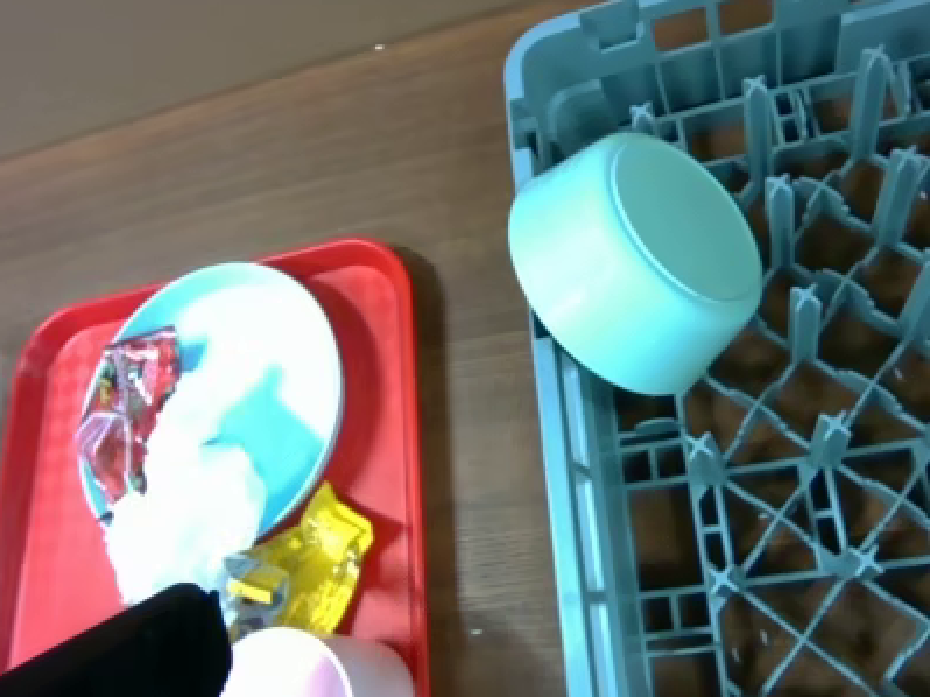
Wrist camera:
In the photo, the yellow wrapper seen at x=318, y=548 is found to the left of the gripper.
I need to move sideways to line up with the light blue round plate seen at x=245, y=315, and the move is 21.1 centimetres to the left.
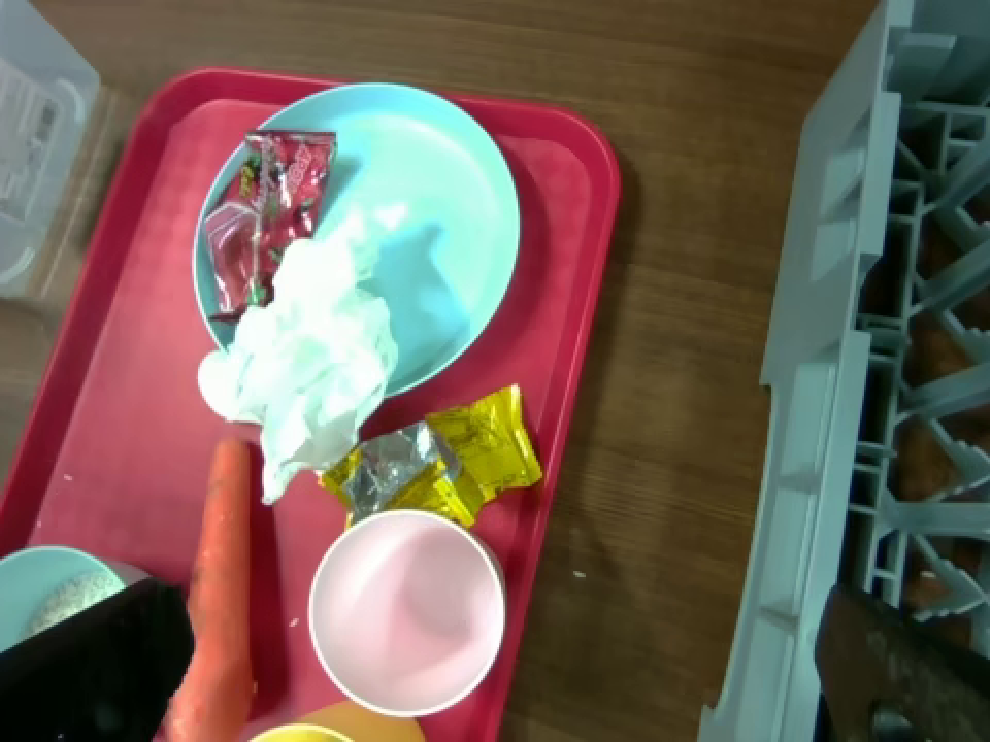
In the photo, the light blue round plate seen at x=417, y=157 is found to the left of the gripper.
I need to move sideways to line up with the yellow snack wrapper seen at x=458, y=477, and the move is 1.7 centimetres to the left.
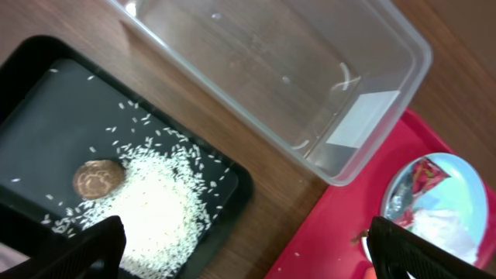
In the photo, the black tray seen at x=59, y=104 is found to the left of the gripper.
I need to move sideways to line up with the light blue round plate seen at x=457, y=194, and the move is 32.8 centimetres to the right.
